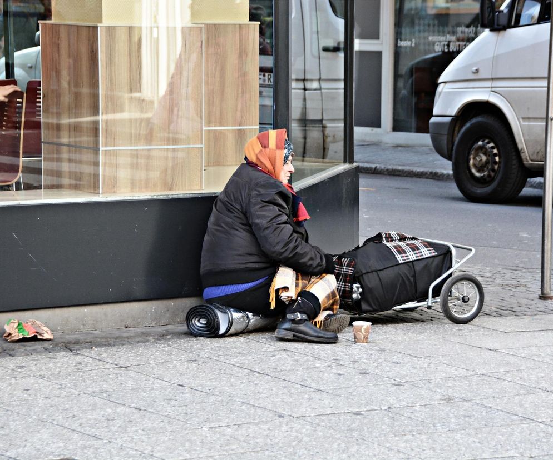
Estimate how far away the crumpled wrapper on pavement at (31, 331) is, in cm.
1081.2
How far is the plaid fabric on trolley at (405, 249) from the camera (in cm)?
1199.2
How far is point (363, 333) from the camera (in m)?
10.90
